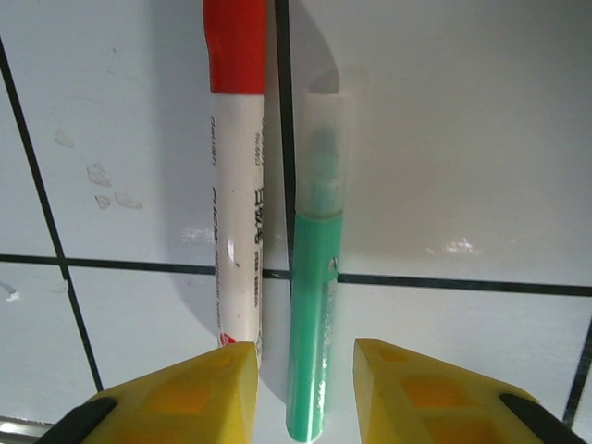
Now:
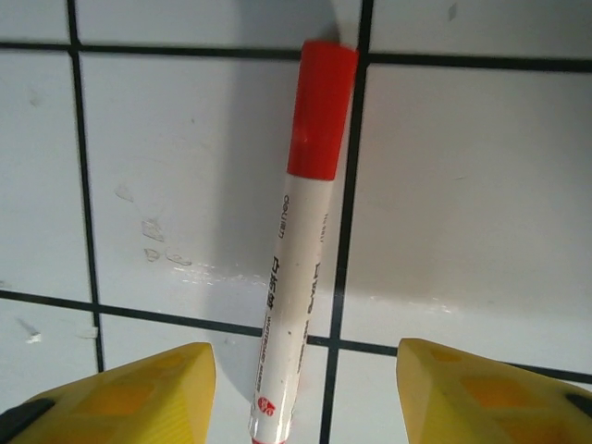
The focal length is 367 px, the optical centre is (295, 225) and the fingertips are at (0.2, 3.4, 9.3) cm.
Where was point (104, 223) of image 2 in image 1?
[51, 174]
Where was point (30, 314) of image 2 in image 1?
[4, 273]
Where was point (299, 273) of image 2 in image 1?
[236, 200]
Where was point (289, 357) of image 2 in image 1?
[242, 290]
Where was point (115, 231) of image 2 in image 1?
[63, 181]
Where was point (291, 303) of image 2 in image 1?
[235, 234]
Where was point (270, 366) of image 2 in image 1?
[225, 301]
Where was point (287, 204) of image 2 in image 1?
[213, 127]
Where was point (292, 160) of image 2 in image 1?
[213, 76]
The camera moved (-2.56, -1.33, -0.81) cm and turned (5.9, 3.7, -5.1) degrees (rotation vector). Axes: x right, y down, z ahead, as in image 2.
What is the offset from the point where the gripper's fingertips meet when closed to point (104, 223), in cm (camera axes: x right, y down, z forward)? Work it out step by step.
Match in image 1: (51, 174)
Lens distortion: small
Corrected for the turn = (51, 174) rotated by (-5.9, -3.7, 5.1) degrees = (23, 187)
Parallax in x = 23 - 104 = -81 px
Pixels from centre = 23 - 295 = -272 px
Depth = (focal length * move right - pixels from centre * move ahead) / parallax = (367 * (-2.56) - (-272) * (-0.81)) / (-81) = (-939.52 - 220.32) / (-81) = -1159.84 / (-81) = 14.3 cm
Right of the camera = (x - centre x) * depth / focal length = (104 - 295) * 14.3 / 367 = -7.4 cm
Down from the camera = (y - centre y) * depth / focal length = (223 - 225) * 14.3 / 367 = -0.1 cm
Offset = (right, down, depth) - fingertips = (-7.4, -0.1, 14.3) - (0.2, 3.4, 9.3) = (-7.6, -3.5, 5.0) cm
Would closing now pinch that exact spot? no
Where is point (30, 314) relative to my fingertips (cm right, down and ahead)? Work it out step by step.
Match in image 1: (4, 273)
Lens distortion: small
Corrected for the turn = (4, 273) rotated by (-5.9, -3.7, 5.1) degrees = (-47, 287)
Parallax in x = -47 - 30 = -77 px
Pixels from centre = -47 - 295 = -342 px
Depth = (focal length * move right - pixels from centre * move ahead) / parallax = (367 * (-2.56) - (-342) * (-0.81)) / (-77) = (-939.52 - 277.02) / (-77) = -1216.54 / (-77) = 15.8 cm
Right of the camera: about -11.6 cm
Down from the camera: about 3.9 cm
Offset = (right, down, depth) - fingertips = (-11.6, 3.9, 15.8) - (0.2, 3.4, 9.3) = (-11.8, 0.5, 6.5) cm
Would closing now pinch that exact spot? no
